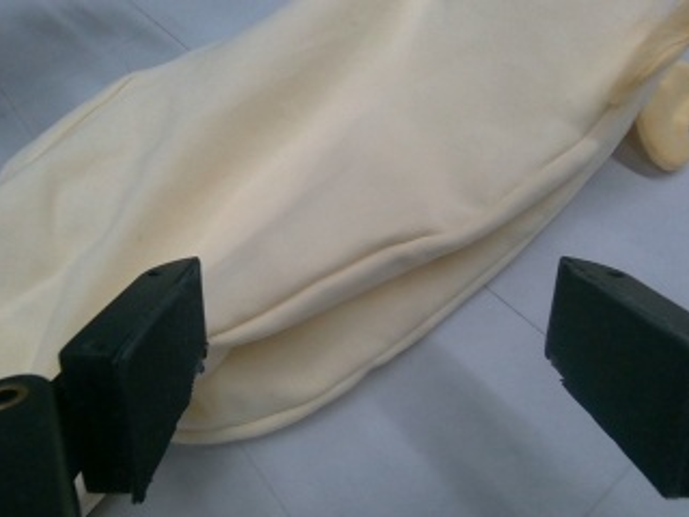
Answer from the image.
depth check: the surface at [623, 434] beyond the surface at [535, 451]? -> no
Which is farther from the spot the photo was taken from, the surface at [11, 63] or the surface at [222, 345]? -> the surface at [11, 63]
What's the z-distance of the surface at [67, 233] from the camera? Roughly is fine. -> 6 inches
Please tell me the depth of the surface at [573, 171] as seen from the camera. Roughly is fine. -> 6 inches
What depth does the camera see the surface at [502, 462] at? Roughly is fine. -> 5 inches
